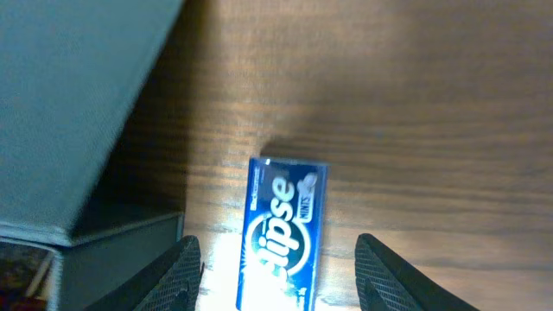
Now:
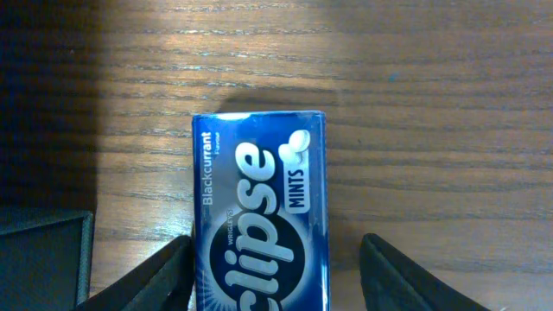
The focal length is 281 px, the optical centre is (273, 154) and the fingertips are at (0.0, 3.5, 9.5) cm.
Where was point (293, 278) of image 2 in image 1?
[296, 258]
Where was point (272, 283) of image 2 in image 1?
[284, 260]
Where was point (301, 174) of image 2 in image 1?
[308, 200]
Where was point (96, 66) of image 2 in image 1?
[187, 120]
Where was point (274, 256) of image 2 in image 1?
[287, 244]
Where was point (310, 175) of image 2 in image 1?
[314, 201]
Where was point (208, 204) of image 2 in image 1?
[253, 210]
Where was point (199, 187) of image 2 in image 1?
[248, 200]
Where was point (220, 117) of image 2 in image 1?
[266, 161]
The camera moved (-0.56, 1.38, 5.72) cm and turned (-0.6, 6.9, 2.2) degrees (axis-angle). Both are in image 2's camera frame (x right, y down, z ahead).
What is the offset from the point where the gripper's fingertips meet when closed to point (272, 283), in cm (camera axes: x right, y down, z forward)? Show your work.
Same point in image 1: (284, 260)
Lens distortion: small
Without the rotation = (284, 260) rotated by (0.6, -6.9, -2.2) degrees = (254, 257)
Disparity in y = 257 − 283 = -26 px
Pixels from centre = 257 − 154 = 103 px
Depth = (focal length × move down − pixels from centre × move ahead) ÷ disparity = (281 × 1.38 − 103 × 5.72) ÷ (-26) = (387.78 − 589.16) ÷ (-26) = -201.38 ÷ (-26) = 7.7 cm
Right of the camera = (x − centre x) × depth ÷ focal length = (272 − 273) × 7.7 ÷ 281 = 0.0 cm
Down from the camera = (y − centre y) × depth ÷ focal length = (283 − 154) × 7.7 ÷ 281 = 3.5 cm
From the fingertips = (right, down, depth) − fingertips = (0.0, 3.5, 7.7) − (0.0, 3.5, 9.5) = (0.0, 0.0, -1.8) cm
Is that point where the fingertips would close? yes
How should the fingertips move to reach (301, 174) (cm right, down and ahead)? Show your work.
Same point in image 1: (308, 200)
Lens distortion: small
Without the rotation = (308, 200) rotated by (0.6, -6.9, -2.2) degrees = (276, 196)
Disparity in x = 276 − 301 = -25 px
Pixels from centre = 276 − 273 = 3 px
Depth = (focal length × move right − pixels from centre × move ahead) ÷ disparity = (281 × (-0.56) − 3 × 5.72) ÷ (-25) = (-157.36 − 17.16) ÷ (-25) = -174.52 ÷ (-25) = 7.0 cm
Right of the camera = (x − centre x) × depth ÷ focal length = (301 − 273) × 7.0 ÷ 281 = 0.7 cm
Down from the camera = (y − centre y) × depth ÷ focal length = (174 − 154) × 7.0 ÷ 281 = 0.5 cm
From the fingertips = (right, down, depth) − fingertips = (0.7, 0.5, 7.0) − (0.0, 3.5, 9.5) = (0.7, -3.0, -2.5) cm
Is that point where the fingertips would close? no
